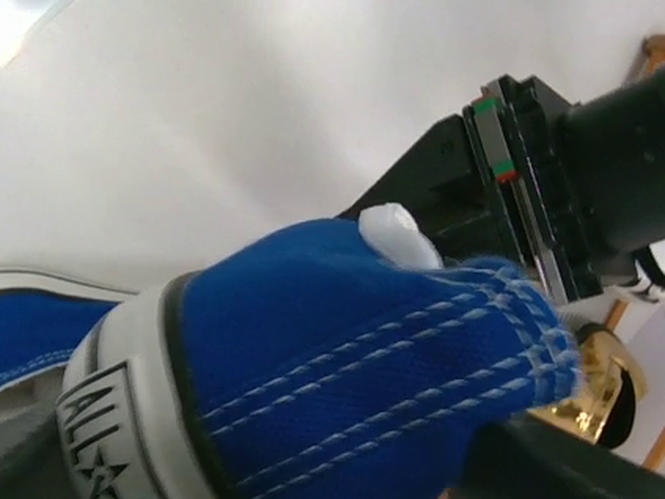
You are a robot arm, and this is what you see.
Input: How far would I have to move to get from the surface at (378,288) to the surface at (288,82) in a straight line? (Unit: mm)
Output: 261 mm.
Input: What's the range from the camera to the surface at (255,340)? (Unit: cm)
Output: 10.1 cm.
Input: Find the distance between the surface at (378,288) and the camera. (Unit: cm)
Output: 10.2 cm.
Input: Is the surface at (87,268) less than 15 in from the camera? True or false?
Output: True.
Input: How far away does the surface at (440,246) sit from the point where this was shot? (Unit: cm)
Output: 22.1 cm.
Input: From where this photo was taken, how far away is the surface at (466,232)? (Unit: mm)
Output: 216 mm.
